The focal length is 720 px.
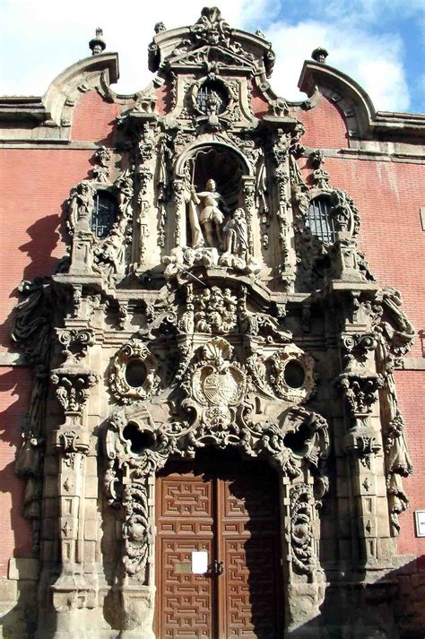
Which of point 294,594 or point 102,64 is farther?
point 102,64

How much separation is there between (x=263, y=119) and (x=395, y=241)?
331 centimetres

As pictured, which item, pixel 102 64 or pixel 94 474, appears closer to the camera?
pixel 94 474

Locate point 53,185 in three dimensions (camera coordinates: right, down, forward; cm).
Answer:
(-287, -241, 1301)

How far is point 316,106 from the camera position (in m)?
14.1

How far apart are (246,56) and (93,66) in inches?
117

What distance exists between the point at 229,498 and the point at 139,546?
1.64m

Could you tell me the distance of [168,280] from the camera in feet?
38.6

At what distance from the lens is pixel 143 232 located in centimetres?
1243

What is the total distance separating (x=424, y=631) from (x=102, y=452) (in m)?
5.59

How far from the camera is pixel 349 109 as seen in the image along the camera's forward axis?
1417 cm

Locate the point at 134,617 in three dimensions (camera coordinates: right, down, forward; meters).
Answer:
(-1.11, 4.27, 10.30)

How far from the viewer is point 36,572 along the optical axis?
35.2 feet

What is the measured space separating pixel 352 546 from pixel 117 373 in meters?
4.47

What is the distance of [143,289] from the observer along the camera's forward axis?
1208 cm

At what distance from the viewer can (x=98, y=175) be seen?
13.0 m

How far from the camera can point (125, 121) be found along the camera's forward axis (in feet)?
43.4

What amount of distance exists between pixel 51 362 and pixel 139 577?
11.8ft

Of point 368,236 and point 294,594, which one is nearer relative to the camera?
point 294,594

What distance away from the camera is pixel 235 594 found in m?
11.0

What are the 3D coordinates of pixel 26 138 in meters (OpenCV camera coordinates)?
(-3.44, -3.34, 13.30)
